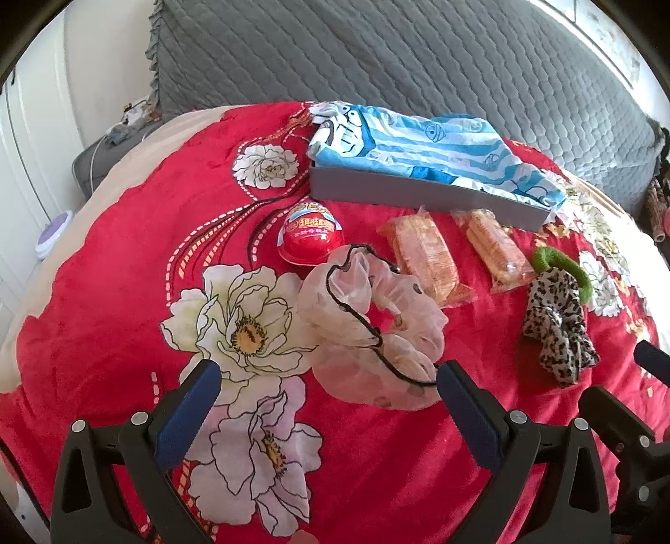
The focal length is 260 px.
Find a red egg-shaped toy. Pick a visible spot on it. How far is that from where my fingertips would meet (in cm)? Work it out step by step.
Where the fingertips would meet: pixel (331, 353), depth ≈ 13.1 cm
Red egg-shaped toy: pixel (310, 233), depth ≈ 18.8 cm
Forward = object depth - fingertip depth = 18.8 - 13.1 = 5.7 cm
Right of the fingertips ≈ -1.6 cm
Down from the fingertips ≈ -7.4 cm
Straight-line distance = sqrt(forward^2 + right^2 + down^2) = sqrt(5.7^2 + (-1.6)^2 + (-7.4)^2) = 9.5 cm
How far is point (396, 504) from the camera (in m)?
0.101
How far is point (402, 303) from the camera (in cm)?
15.6
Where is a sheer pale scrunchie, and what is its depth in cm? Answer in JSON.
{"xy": [361, 363], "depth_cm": 12.9}
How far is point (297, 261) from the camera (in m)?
0.194
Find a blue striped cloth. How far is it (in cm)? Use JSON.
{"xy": [454, 150], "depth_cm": 36.0}
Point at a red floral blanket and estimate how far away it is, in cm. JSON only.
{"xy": [178, 276], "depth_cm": 17.3}
